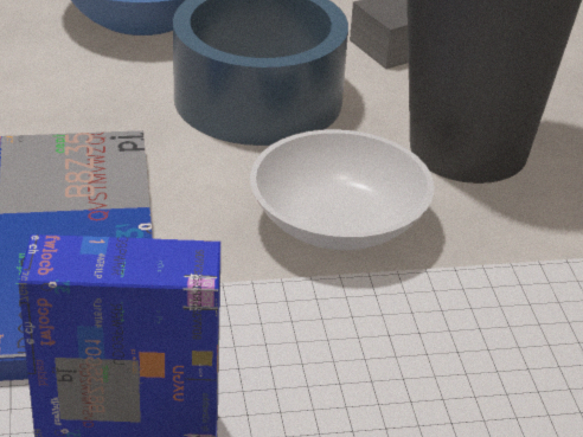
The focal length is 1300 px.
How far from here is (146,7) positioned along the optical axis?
0.737 m

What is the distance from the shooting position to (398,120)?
2.351ft

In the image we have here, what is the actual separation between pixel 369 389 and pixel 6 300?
0.161 metres

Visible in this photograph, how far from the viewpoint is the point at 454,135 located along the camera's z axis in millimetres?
654

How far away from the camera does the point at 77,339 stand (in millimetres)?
470

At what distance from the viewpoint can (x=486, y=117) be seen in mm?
642

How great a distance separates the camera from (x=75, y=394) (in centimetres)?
48.7

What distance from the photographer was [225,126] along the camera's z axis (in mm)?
687

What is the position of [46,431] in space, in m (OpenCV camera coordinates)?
(-0.094, 0.082, 0.499)

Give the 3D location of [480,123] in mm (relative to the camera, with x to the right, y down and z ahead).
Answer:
(93, -47, 645)

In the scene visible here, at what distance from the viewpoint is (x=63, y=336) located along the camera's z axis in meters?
0.469

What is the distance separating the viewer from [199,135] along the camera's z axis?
69.6 cm

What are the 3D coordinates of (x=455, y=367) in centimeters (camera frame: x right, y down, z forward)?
(7.0, 6.4, 56.1)
